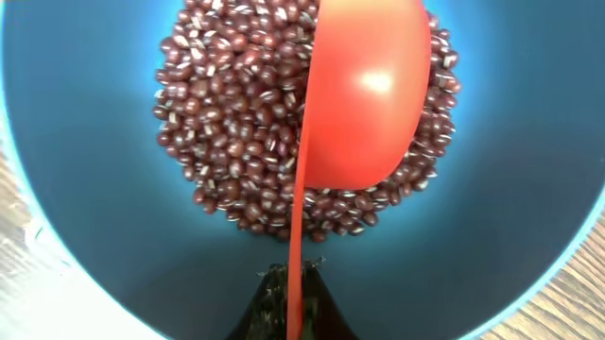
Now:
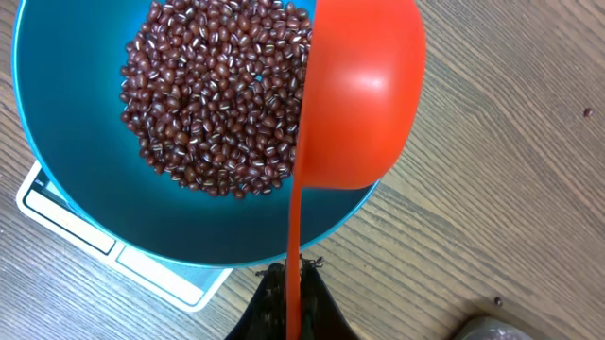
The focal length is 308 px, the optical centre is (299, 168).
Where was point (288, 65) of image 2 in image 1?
hidden
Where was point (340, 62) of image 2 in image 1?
moved
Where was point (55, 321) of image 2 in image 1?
out of view
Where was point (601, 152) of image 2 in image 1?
out of view
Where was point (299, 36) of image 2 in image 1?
hidden
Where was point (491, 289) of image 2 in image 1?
out of view
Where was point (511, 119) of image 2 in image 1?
out of view
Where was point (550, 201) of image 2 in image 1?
out of view
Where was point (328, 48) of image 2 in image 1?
moved
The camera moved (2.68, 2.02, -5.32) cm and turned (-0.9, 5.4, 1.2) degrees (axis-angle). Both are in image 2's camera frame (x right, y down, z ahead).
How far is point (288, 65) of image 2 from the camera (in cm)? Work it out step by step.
In image 1: hidden, so can't triangulate
Estimated depth ≈ 18.1 cm
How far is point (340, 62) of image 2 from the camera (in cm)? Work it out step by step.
In image 1: it moved, so can't triangulate
Estimated depth ≈ 9.5 cm
